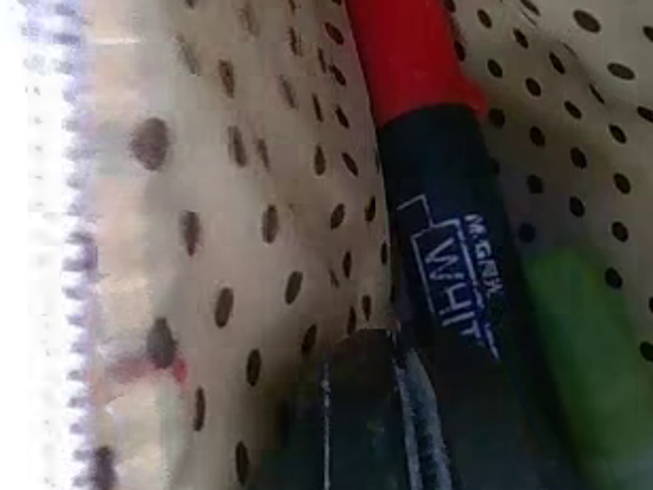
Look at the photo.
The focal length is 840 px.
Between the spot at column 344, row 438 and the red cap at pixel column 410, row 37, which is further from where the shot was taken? the red cap at pixel column 410, row 37
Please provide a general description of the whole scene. The photo shows a close view of cream-coloured material covered with dark spots, with a pale toothed edge resembling a zip along the left side. A dark, pen-like cylinder with a red upper end and light printed lettering lies against it. A blurry green object is visible at the right, and a dark, shiny object appears at the bottom.
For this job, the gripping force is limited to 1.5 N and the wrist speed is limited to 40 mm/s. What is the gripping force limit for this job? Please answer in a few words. 1.5 N
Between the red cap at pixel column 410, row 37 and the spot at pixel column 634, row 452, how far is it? 65 mm
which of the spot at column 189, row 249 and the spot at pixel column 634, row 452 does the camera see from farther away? the spot at pixel column 634, row 452
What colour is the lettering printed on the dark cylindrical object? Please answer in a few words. White or pale
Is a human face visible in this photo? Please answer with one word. No
